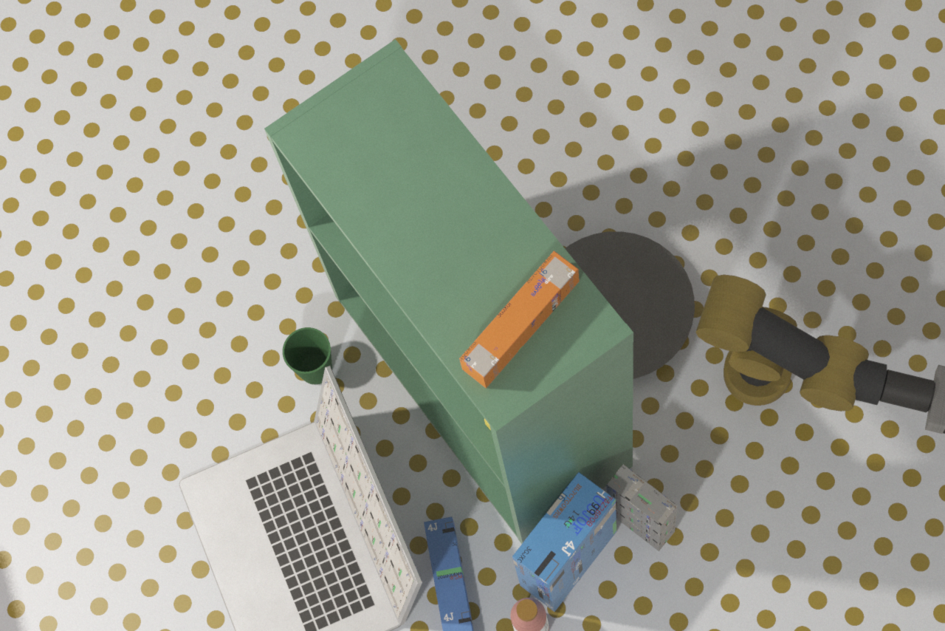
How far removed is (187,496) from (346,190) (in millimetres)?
749

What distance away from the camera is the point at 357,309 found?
304.3 cm

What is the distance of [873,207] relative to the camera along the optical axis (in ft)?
10.002

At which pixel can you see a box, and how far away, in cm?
(642, 507), 274.3 cm

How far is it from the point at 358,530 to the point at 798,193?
0.886m

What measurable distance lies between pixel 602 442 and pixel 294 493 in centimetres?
53.7

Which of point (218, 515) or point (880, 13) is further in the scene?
point (880, 13)

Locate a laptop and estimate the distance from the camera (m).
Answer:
(304, 530), 2.932 m

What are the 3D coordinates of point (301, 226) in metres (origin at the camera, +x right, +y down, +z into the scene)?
(-0.279, -0.145, 3.115)

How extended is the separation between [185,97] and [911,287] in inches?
48.59

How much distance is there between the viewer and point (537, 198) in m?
3.099

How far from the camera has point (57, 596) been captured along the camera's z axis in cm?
294.1

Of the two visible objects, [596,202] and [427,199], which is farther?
[596,202]

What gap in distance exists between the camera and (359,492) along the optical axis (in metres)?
2.844

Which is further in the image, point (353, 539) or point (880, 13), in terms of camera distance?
point (880, 13)

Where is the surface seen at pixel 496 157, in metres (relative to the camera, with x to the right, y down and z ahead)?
(0.039, -0.260, 3.129)

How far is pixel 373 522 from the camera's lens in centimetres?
281.3

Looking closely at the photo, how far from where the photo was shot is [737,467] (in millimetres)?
2925

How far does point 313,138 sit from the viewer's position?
2.458 meters
